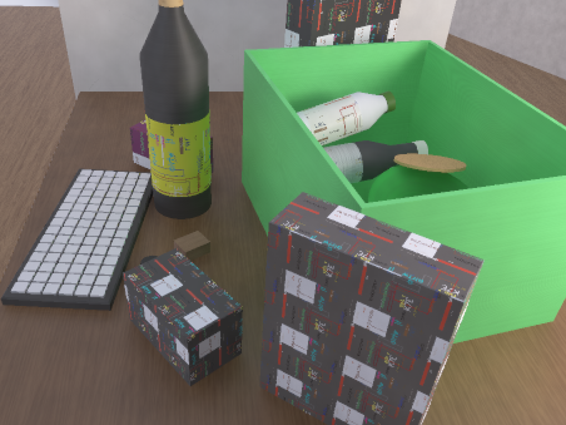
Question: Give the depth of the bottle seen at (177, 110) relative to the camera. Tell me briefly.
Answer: Approximately 705mm.

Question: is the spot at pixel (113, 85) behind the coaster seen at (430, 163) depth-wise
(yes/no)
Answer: yes

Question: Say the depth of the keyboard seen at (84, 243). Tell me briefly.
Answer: About 718mm.

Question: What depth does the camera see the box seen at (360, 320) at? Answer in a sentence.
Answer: The box seen at (360, 320) sits about 442mm away.

